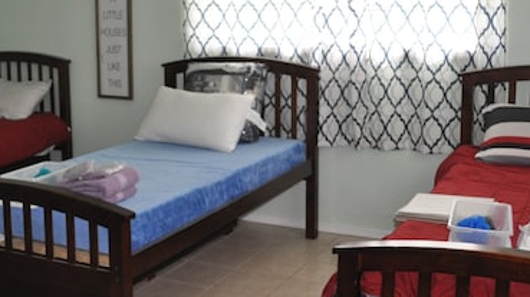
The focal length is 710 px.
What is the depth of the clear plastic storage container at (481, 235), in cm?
237.3
